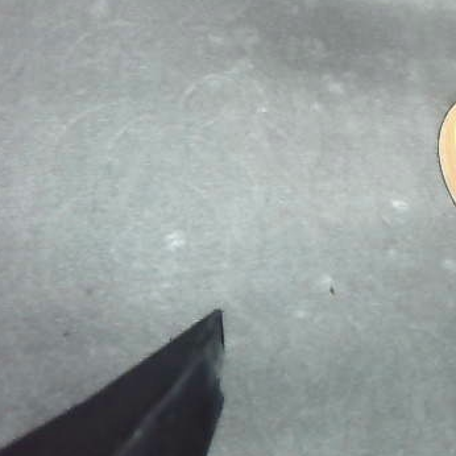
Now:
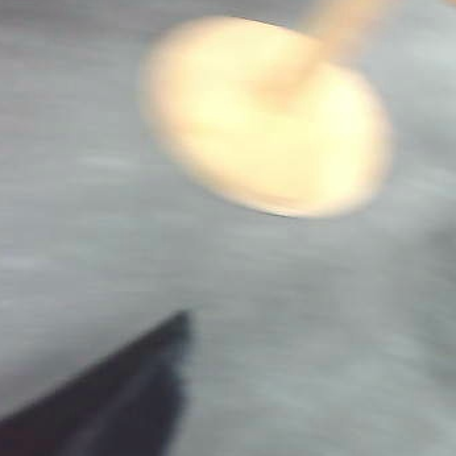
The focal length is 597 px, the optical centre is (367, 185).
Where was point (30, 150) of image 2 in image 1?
[349, 185]
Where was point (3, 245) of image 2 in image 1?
[321, 261]
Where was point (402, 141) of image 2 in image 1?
out of view
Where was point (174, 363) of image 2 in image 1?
on the gripper
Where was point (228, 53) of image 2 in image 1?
out of view
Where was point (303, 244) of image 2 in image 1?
out of view
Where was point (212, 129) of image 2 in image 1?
out of view
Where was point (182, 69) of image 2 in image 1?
out of view
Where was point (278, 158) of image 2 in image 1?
out of view
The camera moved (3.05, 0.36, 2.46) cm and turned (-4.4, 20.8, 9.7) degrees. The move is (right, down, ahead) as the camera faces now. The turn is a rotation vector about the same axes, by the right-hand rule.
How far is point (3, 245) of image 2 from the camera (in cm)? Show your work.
Same point in image 1: (321, 261)
Lens distortion: small
With the camera's turn undone = (321, 261) rotated by (4.4, -20.8, -9.7) degrees = (100, 246)
Disparity in x = 100 - 3 = 97 px
Pixels from centre = 100 - 367 = -267 px
Depth = (focal length * move right - pixels from centre * move ahead) / disparity = (597 * 3.05 - (-267) * 2.46) / 97 = (1820.85 - (-656.82)) / 97 = 2477.67 / 97 = 25.5 cm
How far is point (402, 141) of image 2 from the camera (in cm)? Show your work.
Same point in image 1: out of view, so can't triangulate
Depth ~ 45.6 cm
